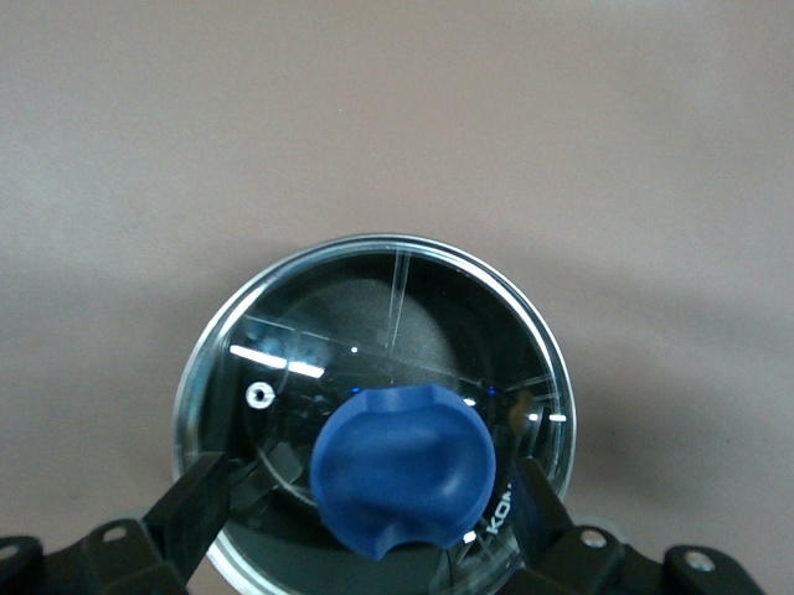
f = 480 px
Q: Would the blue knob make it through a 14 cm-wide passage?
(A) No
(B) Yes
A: B
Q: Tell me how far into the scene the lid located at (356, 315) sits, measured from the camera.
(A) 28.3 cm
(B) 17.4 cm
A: A
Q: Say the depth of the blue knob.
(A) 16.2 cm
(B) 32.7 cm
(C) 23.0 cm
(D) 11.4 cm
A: A
